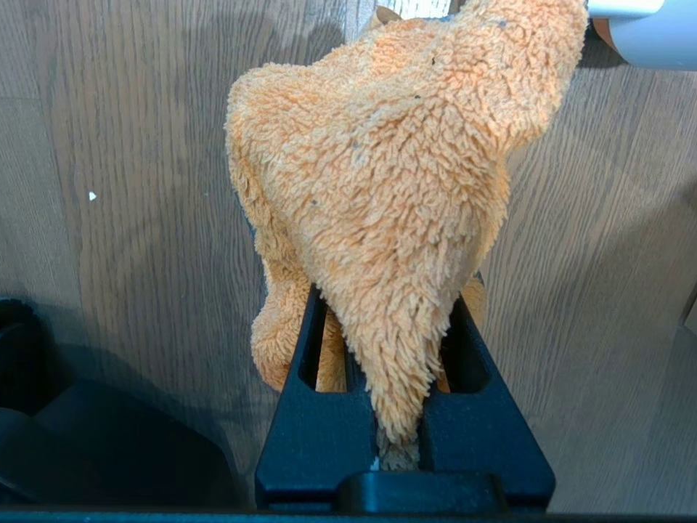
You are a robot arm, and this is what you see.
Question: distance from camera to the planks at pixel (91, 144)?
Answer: It's roughly 38.1 cm from the lens.

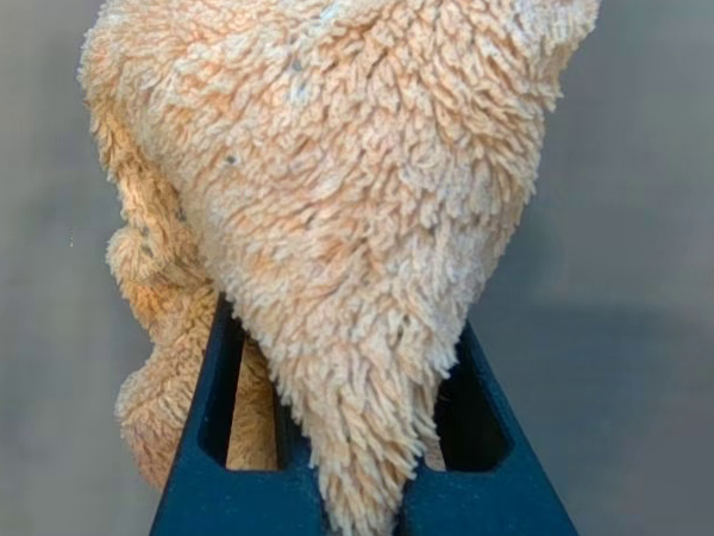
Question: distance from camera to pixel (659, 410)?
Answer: It's roughly 17.0 cm from the lens.

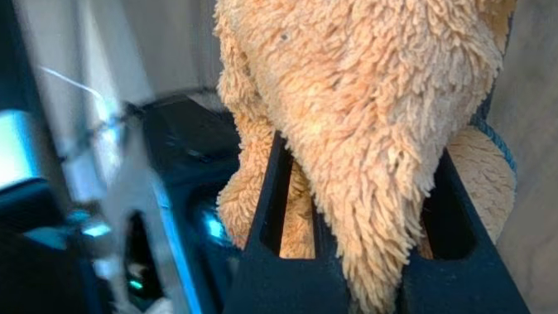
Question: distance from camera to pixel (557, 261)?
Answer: It's roughly 35.1 cm from the lens.

